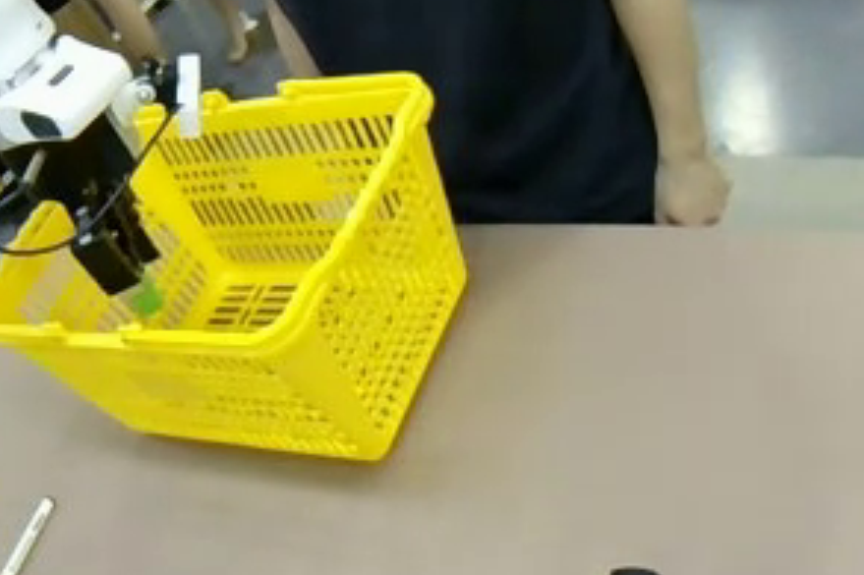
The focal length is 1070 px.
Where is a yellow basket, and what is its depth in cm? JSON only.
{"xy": [287, 334], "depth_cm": 63.9}
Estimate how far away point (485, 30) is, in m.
0.932
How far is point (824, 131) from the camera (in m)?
2.105
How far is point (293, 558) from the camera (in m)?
0.779
